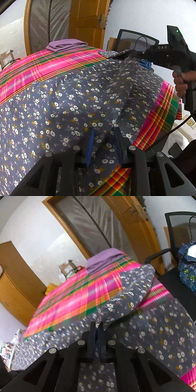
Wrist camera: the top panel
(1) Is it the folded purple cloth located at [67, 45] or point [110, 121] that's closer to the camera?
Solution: Point [110, 121].
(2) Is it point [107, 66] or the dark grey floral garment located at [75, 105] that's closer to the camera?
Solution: The dark grey floral garment located at [75, 105].
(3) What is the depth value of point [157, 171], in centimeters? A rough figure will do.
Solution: 4 cm.
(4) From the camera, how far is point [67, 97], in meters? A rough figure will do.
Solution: 0.17 m.
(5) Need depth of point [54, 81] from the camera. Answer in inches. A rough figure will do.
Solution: 7 in.
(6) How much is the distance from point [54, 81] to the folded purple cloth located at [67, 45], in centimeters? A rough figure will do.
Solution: 41 cm.
